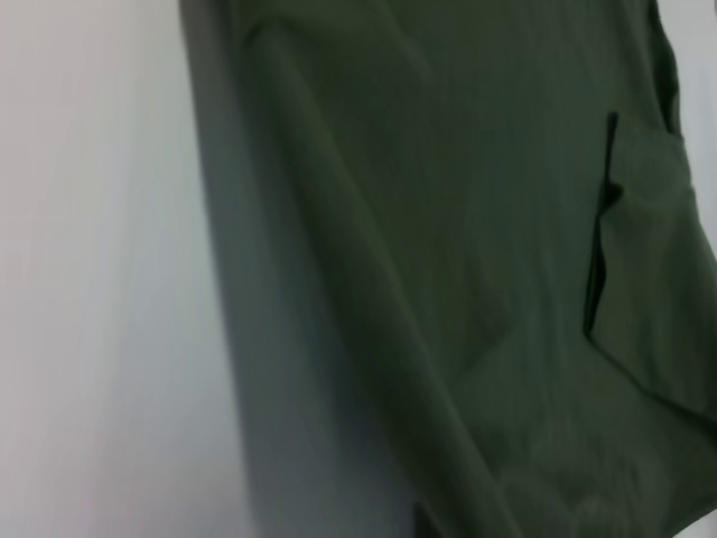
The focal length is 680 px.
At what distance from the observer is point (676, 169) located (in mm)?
554

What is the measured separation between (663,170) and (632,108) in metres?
0.056

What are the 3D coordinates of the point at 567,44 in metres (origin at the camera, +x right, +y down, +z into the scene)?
(0.139, -0.147, 0.441)

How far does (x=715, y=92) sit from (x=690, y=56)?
0.332ft

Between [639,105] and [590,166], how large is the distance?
0.363 feet

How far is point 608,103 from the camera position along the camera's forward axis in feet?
1.618

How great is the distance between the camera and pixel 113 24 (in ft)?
0.723

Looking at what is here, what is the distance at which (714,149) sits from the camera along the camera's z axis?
733mm

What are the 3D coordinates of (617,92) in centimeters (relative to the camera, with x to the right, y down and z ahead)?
(19.5, -13.3, 50.3)

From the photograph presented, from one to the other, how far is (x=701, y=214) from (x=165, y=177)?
584 millimetres

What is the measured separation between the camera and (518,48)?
0.380 m

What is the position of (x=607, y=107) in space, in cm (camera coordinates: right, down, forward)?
(18.4, -11.9, 49.3)

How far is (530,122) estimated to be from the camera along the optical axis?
1.295ft

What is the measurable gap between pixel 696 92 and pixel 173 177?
0.639 m

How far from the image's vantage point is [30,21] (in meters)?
0.200

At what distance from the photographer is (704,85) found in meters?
0.732

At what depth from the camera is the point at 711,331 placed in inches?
20.66

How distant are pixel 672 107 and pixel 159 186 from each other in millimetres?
486
